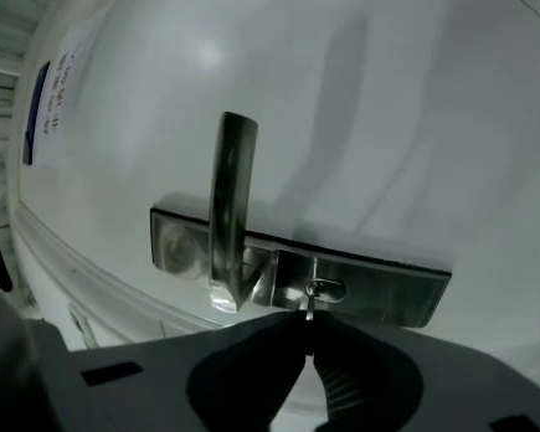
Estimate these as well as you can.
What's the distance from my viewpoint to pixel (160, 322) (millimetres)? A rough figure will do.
241
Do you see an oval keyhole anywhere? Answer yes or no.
yes
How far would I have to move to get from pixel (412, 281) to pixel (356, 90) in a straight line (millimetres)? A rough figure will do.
183
